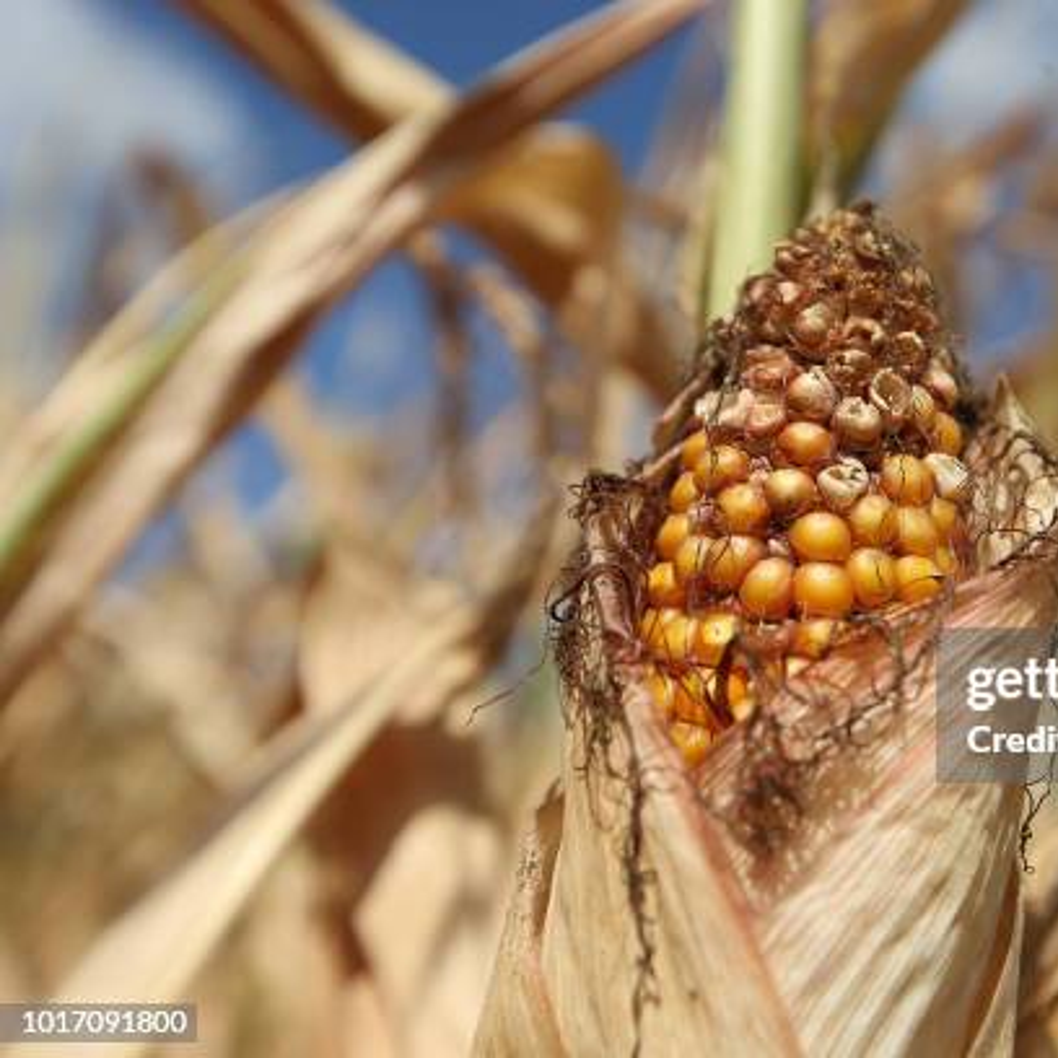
What is the direct line distance between the corn cob at 807,475 and the spot at pixel 768,551?
The real-world distance between the corn cob at 807,475 and the spot at pixel 768,551 is approximately 1.2 centimeters.
How far back from the lens is the corn cob at 807,475?
The camera is separated from the corn cob at 807,475 by 29.3 centimeters.
Where along the depth axis is the spot at pixel 768,551, counting from the camera?
The range from the camera to the spot at pixel 768,551 is 29.0 centimeters.
